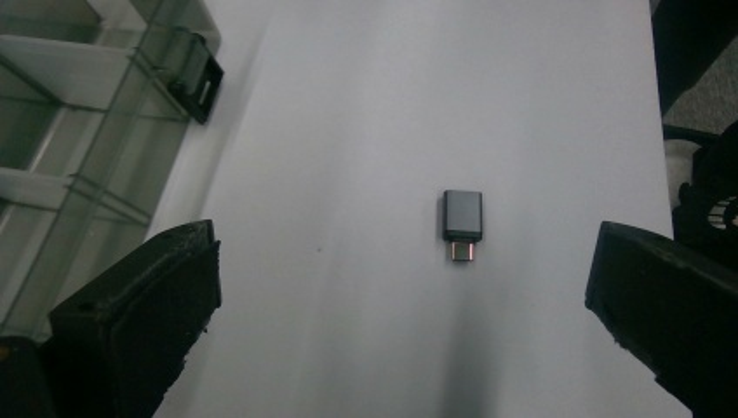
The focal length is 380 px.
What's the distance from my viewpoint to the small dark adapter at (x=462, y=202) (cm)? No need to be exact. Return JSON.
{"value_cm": 14}
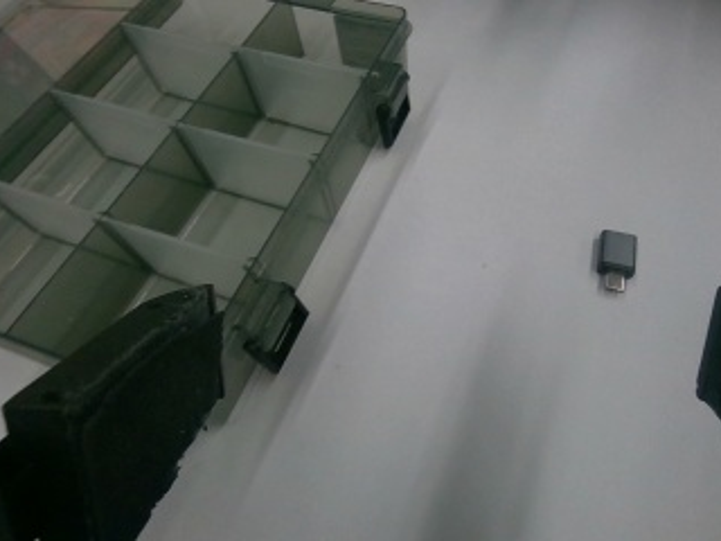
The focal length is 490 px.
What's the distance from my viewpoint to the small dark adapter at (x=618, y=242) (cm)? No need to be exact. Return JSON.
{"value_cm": 20}
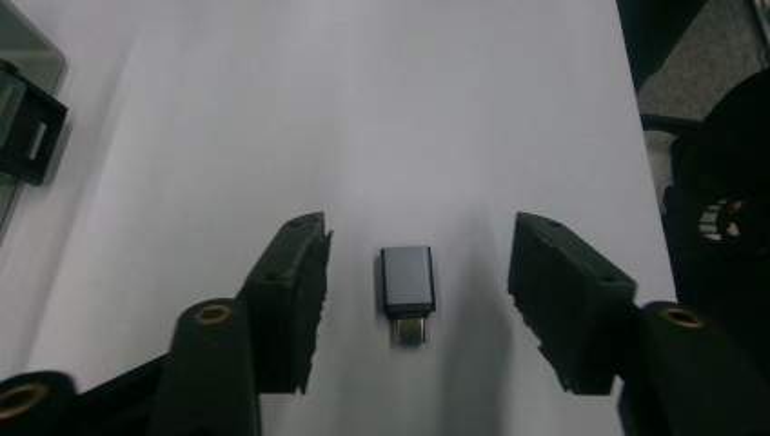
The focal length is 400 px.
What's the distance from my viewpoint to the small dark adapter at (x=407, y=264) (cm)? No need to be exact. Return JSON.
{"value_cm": 11}
